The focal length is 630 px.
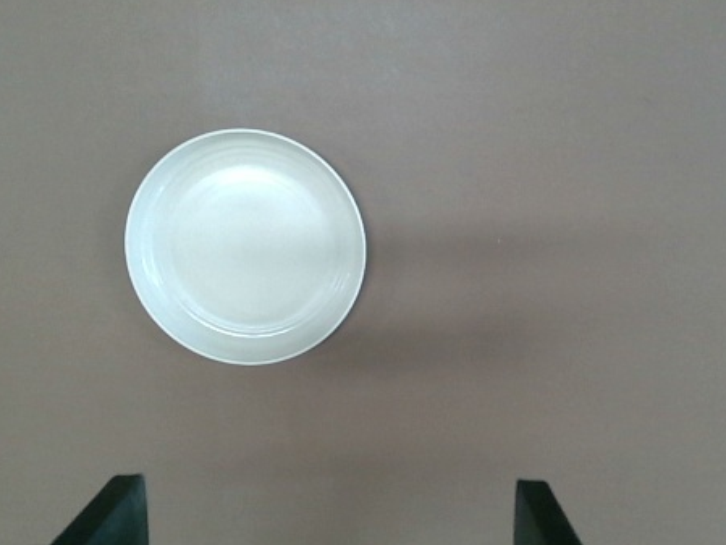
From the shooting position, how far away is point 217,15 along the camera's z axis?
0.501 meters

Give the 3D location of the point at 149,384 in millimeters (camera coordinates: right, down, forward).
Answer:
(-193, 101, 570)

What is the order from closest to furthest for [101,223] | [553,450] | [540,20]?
[540,20] < [101,223] < [553,450]

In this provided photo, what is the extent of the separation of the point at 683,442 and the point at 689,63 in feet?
1.111

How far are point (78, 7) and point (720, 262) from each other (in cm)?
58.0

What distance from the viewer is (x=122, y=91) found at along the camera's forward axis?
1.688ft

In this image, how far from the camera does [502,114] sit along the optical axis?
0.514 m

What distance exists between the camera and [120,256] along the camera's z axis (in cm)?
54.5

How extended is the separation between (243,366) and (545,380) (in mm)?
273

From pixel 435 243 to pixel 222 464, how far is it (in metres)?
0.285

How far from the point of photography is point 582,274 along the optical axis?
542mm

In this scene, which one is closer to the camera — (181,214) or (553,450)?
(181,214)

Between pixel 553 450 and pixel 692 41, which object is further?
pixel 553 450

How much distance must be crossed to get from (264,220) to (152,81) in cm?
14.5

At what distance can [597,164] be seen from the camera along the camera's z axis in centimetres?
52.2

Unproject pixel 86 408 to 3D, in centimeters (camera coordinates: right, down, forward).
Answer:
(-25.2, 12.4, 57.6)

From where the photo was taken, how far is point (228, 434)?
0.579 m

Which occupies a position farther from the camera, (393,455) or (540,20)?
(393,455)

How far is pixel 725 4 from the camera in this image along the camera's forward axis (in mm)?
492

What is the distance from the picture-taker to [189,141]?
49.8 centimetres

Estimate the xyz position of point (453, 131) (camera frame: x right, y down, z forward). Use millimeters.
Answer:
(75, -117, 518)

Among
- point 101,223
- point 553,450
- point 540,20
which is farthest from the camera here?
point 553,450

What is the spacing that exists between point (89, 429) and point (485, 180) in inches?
16.63
